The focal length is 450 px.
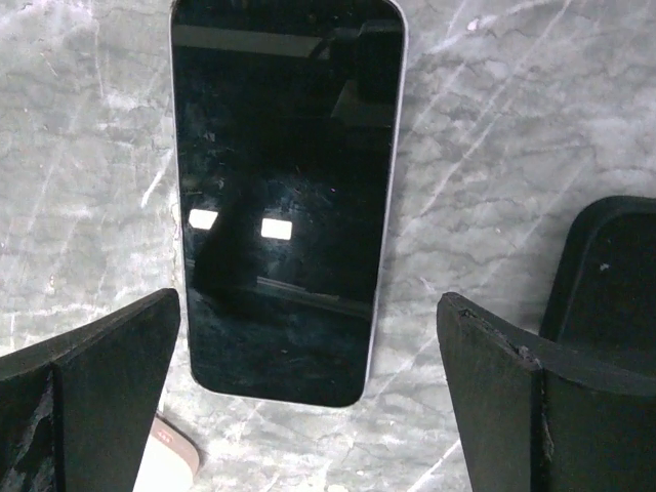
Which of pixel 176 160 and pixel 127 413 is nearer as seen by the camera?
pixel 127 413

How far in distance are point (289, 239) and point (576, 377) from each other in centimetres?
9.9

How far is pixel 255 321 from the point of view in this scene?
0.166m

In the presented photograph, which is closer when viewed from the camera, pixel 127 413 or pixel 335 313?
pixel 127 413

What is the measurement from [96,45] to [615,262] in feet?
0.614

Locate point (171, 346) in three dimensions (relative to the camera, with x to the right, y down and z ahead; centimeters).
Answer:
(-5.1, 3.3, 14.4)

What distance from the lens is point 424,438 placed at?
0.615 feet

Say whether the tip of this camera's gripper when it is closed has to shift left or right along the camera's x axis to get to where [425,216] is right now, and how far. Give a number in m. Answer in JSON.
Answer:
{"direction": "right", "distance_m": 0.041}

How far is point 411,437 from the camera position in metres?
0.188

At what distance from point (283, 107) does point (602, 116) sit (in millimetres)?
99

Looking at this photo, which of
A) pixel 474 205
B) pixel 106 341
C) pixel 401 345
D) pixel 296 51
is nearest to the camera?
pixel 106 341

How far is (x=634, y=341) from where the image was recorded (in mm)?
161

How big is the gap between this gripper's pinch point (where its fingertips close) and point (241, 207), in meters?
0.038

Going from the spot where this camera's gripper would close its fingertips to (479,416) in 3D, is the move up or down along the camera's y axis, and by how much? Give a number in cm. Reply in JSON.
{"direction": "down", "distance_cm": 2.4}

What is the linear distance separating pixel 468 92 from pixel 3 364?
139 millimetres

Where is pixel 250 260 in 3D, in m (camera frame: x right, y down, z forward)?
(-0.027, 0.005, 0.157)

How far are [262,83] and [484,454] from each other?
0.386 ft

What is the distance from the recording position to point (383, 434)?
0.188 metres

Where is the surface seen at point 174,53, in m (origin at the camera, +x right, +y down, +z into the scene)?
(-0.046, -0.058, 0.133)

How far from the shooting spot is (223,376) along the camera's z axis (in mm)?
176

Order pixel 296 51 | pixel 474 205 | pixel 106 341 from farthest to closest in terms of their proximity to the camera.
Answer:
pixel 474 205 → pixel 296 51 → pixel 106 341

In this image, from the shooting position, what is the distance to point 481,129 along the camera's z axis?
0.468 ft

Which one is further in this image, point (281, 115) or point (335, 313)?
point (335, 313)

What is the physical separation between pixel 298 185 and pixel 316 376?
0.075 metres

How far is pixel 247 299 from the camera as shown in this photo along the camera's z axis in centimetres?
16.3

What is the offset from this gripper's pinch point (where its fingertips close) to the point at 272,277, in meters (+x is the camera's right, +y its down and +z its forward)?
(-0.013, -0.007, 0.009)

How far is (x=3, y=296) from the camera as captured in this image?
181 millimetres
